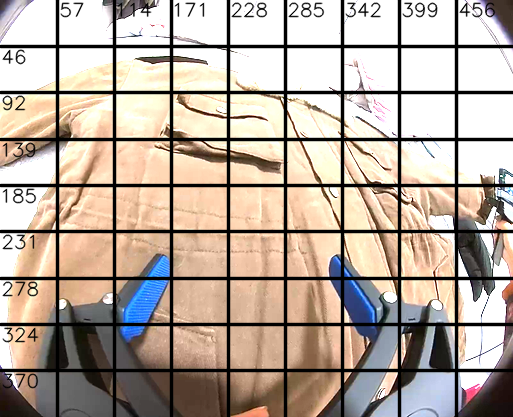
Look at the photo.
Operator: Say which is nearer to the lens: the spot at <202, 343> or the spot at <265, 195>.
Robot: spot at <202, 343>
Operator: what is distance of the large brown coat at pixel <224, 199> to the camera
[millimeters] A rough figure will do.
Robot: 136
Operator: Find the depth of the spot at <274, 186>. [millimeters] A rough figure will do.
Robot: 160
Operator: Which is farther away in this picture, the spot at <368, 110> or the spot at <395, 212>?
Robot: spot at <368, 110>
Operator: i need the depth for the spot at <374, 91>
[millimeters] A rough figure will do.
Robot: 571
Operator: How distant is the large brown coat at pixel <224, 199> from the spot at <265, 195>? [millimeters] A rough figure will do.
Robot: 33
